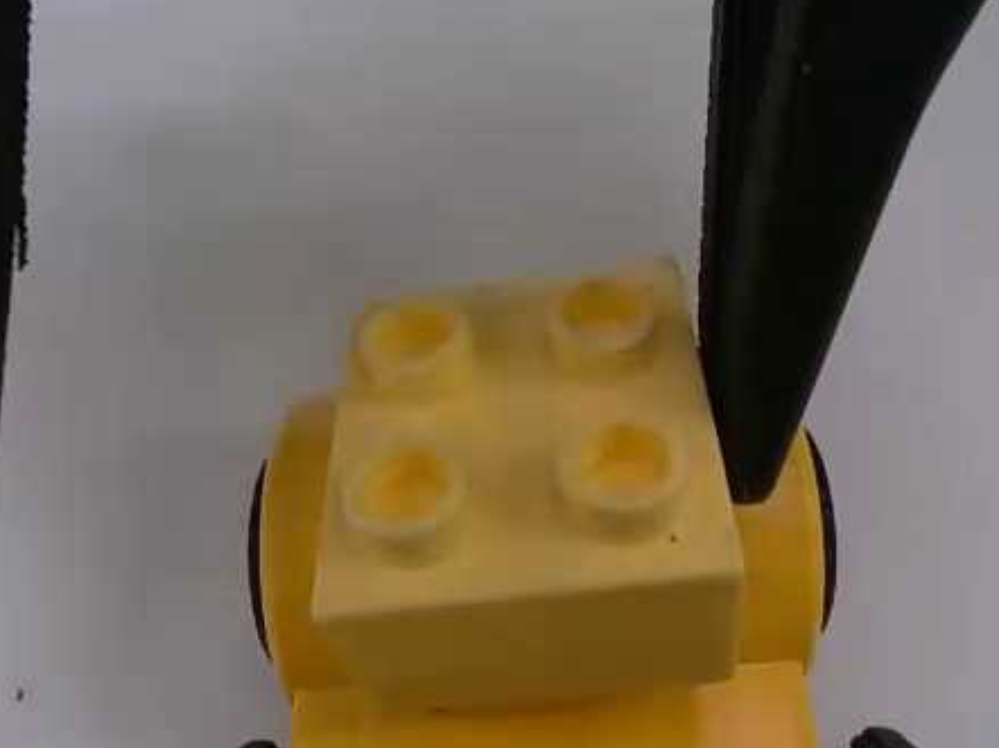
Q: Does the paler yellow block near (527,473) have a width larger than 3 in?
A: no
